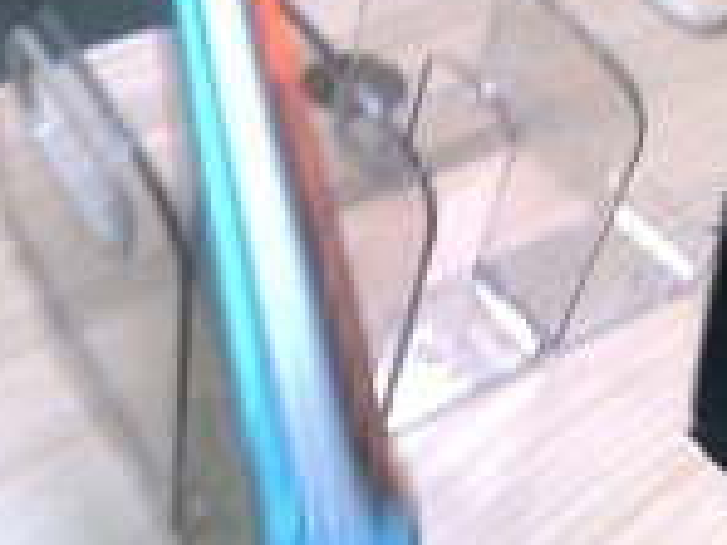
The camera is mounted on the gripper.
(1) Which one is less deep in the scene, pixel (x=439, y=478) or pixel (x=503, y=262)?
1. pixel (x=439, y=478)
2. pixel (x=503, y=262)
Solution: 1
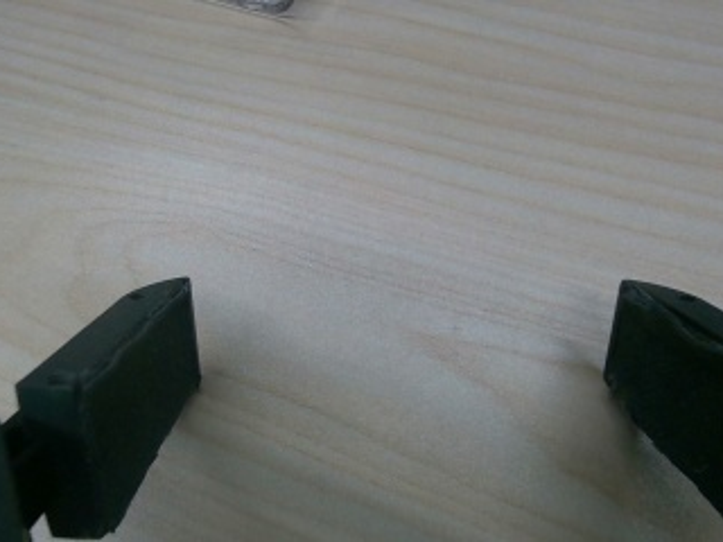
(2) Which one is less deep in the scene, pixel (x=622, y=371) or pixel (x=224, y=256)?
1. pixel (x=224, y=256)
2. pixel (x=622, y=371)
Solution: 2
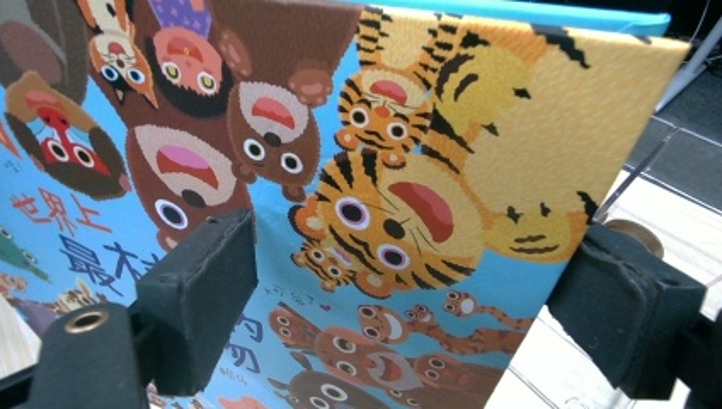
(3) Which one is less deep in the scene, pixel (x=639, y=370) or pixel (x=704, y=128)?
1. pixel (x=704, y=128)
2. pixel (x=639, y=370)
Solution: 2
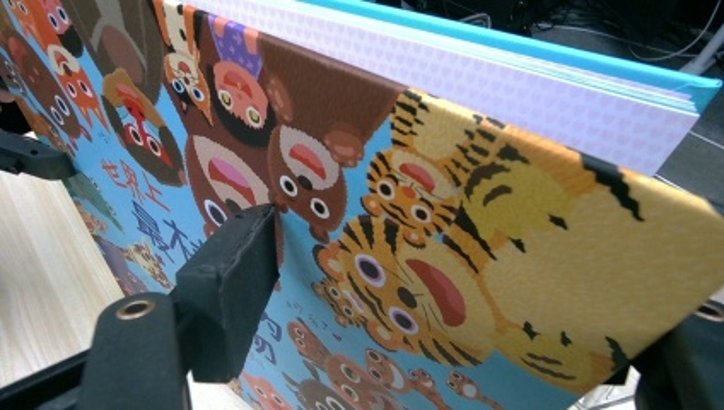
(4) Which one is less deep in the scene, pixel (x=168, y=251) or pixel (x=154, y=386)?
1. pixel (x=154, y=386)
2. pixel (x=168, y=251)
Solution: 1
